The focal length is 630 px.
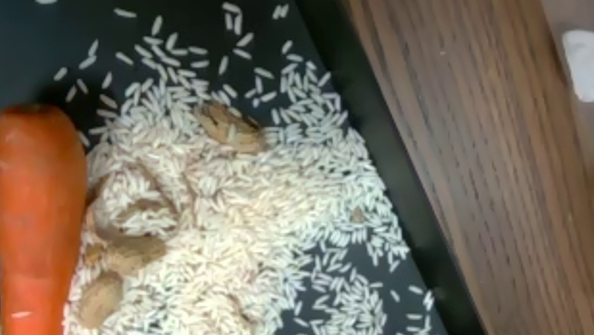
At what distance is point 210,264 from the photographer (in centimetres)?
24.7

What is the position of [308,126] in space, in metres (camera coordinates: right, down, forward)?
(0.005, -0.016, 0.240)

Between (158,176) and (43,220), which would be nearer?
(43,220)

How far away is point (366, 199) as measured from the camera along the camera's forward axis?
24.9 cm

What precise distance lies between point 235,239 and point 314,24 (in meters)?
0.087

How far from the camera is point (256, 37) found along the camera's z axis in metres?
0.230

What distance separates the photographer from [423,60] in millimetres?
239

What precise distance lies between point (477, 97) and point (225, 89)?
9.9 centimetres

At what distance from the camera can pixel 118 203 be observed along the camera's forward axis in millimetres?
235

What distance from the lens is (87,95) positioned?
9.06 inches

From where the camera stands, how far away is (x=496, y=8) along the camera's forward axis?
9.32 inches

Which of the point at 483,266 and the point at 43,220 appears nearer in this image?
the point at 43,220

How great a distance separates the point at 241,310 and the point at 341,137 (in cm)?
8.1

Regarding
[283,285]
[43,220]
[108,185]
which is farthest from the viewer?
[283,285]

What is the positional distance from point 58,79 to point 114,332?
0.097 metres

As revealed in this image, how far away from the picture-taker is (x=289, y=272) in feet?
0.832

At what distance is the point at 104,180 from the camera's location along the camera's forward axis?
0.234 meters

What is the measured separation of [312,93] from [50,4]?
0.309 ft

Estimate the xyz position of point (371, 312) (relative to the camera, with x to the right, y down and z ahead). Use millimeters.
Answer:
(32, 62, 263)

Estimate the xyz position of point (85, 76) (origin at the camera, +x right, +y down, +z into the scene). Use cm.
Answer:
(-7.3, -3.2, 22.8)

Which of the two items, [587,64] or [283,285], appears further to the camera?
[283,285]

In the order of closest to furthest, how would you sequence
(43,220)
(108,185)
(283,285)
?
1. (43,220)
2. (108,185)
3. (283,285)
